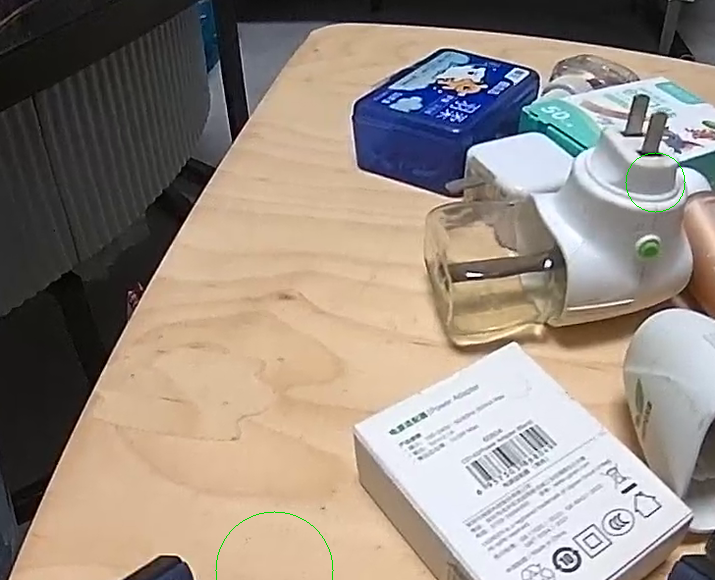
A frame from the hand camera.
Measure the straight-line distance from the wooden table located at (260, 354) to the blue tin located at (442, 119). 12 cm
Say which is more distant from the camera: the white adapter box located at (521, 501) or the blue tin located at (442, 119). The blue tin
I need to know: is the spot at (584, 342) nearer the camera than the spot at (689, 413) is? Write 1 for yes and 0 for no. 0
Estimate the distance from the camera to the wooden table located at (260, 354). 24 cm
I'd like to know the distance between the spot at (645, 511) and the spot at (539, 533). 3 cm
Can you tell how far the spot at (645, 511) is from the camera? 16 cm
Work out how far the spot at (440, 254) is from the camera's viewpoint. 24 cm
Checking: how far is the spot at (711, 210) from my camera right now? 25 cm
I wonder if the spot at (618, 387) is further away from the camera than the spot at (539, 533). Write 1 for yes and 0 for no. 1
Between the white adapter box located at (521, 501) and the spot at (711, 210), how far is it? 15 cm
